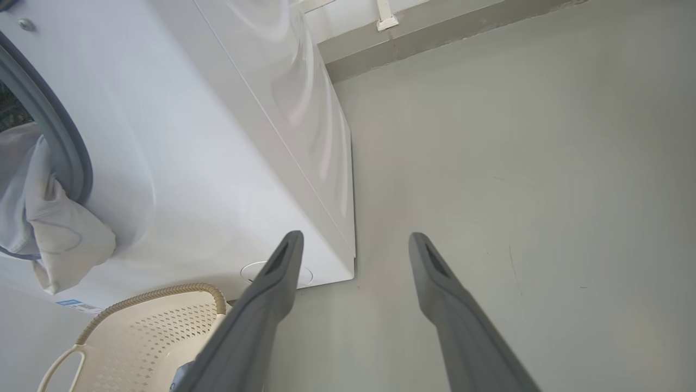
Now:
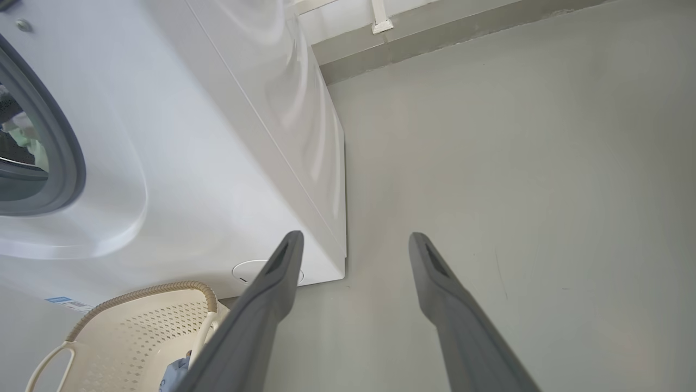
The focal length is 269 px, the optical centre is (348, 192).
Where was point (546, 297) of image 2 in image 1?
[563, 296]
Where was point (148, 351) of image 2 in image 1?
[157, 354]
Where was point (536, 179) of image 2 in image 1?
[550, 175]
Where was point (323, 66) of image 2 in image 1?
[328, 65]
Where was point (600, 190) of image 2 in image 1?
[617, 185]
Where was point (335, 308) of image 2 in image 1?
[345, 309]
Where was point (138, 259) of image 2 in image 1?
[147, 262]
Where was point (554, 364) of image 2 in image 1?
[574, 365]
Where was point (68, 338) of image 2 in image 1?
[78, 341]
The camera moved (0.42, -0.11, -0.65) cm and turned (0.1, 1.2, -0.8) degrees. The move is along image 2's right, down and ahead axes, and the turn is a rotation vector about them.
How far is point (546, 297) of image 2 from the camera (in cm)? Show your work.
Same point in image 1: (563, 296)
Lens distortion: small
Without the rotation = (563, 296) rotated by (-0.1, -1.2, 0.8) degrees = (553, 298)
Disparity in x = 553 − 546 = 7 px, too small to triangulate
Estimated depth ≈ 30.3 cm
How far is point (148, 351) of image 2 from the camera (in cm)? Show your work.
Same point in image 1: (157, 354)
Lens distortion: too large to triangulate
Estimated depth ≈ 44.3 cm
